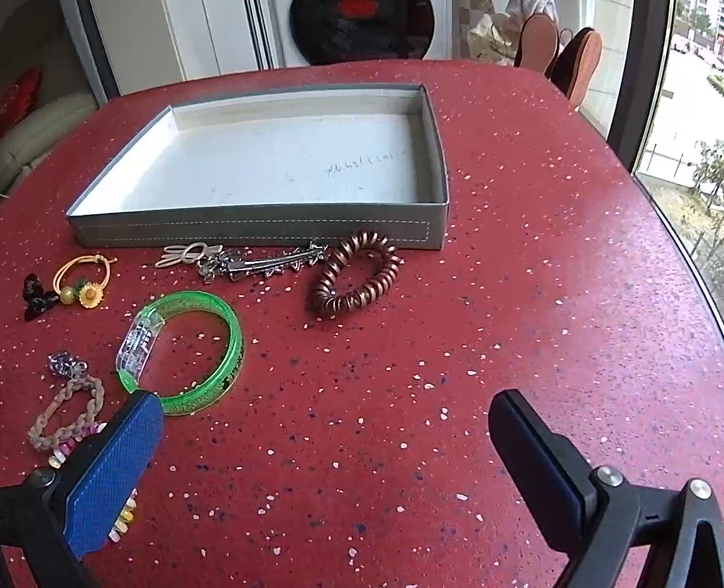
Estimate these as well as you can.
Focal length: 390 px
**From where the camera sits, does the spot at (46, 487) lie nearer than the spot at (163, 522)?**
Yes.

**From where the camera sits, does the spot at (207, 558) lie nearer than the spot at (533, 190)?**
Yes.

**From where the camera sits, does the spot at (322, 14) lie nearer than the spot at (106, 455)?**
No.

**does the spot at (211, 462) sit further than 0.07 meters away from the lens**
Yes.

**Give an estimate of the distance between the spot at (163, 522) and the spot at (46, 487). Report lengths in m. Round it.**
About 0.11 meters.

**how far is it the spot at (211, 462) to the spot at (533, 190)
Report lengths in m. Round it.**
About 0.29 meters.

